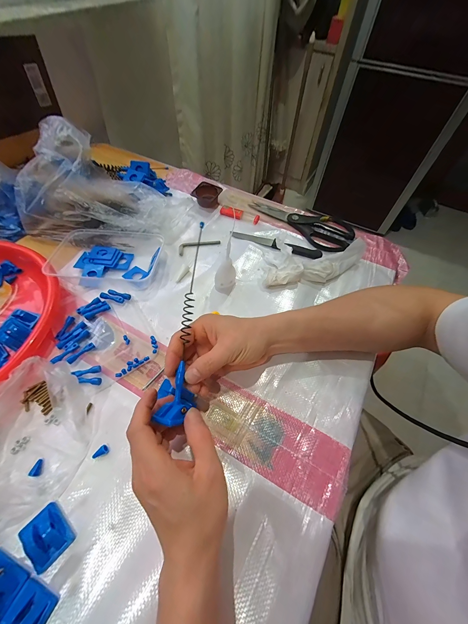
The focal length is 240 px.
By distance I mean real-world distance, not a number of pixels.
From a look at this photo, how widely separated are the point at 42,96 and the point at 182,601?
2.950 ft

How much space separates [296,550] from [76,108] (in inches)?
39.42

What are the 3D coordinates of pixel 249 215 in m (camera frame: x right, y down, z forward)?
(0.033, -0.202, 0.503)

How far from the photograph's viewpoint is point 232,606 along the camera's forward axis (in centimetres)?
21.8

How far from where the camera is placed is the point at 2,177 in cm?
42.7

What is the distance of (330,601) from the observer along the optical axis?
0.324 metres

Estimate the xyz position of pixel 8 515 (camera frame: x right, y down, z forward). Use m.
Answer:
(-0.218, 0.196, 0.233)

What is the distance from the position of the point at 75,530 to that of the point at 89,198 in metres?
0.440

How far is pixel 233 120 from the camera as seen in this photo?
3.916 feet

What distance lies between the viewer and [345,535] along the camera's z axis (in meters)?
0.372

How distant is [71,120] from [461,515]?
1.068 meters

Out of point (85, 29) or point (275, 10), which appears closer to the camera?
point (85, 29)

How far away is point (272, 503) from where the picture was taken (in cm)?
25.6

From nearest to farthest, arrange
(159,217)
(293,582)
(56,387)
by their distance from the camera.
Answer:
1. (293,582)
2. (56,387)
3. (159,217)

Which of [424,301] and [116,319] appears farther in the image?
[116,319]

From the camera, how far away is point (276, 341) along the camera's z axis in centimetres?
29.7

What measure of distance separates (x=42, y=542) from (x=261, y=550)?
0.680ft

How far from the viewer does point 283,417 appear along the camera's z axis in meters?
0.300

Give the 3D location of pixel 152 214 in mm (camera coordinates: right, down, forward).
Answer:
(-146, -175, 433)

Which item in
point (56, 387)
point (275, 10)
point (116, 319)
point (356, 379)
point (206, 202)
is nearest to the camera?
point (56, 387)

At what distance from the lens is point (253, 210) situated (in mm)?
522

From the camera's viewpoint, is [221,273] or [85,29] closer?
[221,273]

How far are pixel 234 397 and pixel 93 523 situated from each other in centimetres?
19.0
